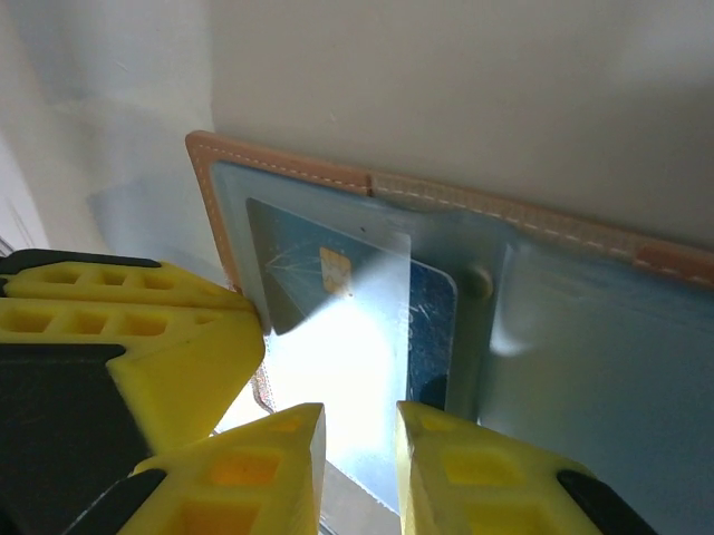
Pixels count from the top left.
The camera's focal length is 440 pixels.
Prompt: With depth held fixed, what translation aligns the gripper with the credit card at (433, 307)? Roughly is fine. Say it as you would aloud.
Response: Right by thirteen millimetres, then up by thirty-one millimetres.

